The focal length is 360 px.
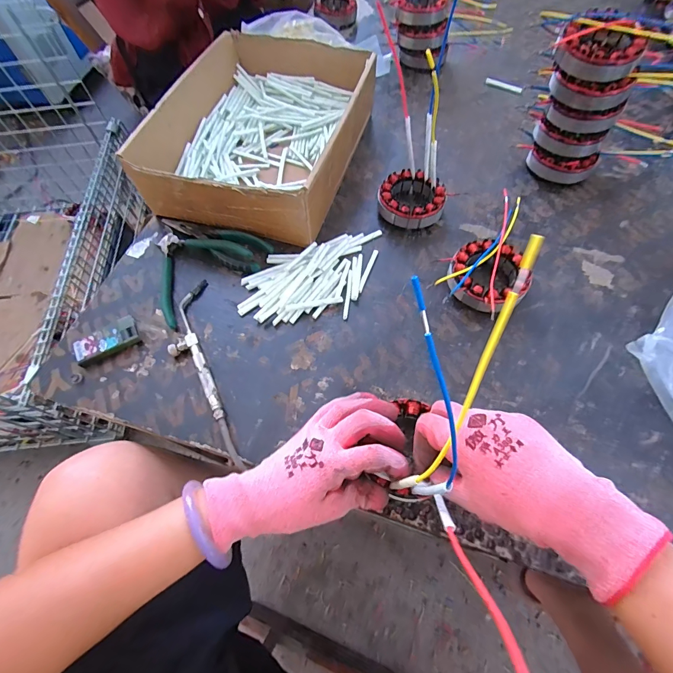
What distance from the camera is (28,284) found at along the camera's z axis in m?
1.013

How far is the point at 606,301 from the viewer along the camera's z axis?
414 mm

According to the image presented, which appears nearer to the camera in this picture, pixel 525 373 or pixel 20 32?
pixel 525 373

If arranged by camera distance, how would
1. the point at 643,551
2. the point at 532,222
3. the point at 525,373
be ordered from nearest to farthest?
the point at 643,551
the point at 525,373
the point at 532,222

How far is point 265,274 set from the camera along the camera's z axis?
43.8 cm

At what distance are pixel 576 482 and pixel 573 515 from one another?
0.070 feet

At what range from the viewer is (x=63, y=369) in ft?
1.313

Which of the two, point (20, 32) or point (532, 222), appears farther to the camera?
point (20, 32)

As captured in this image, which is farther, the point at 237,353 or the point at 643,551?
the point at 237,353

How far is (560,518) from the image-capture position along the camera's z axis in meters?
0.198

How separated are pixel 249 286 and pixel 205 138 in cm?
25.9

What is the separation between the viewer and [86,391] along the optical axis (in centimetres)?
38.8

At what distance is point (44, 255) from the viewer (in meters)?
1.061

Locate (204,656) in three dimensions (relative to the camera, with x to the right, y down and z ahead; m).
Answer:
(-0.119, 0.287, 0.325)

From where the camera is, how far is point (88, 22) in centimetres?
90.2

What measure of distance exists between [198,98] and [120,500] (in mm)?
528

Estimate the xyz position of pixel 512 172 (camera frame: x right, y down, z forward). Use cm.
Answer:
(25.5, -23.8, 52.3)

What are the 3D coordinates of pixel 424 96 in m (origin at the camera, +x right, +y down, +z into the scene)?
(0.152, -0.414, 0.622)

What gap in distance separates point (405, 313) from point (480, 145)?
335mm

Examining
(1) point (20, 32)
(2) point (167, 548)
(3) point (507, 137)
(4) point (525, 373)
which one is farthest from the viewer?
(1) point (20, 32)

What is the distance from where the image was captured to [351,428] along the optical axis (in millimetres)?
297

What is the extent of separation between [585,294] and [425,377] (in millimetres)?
220

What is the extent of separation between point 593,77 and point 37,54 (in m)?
1.101
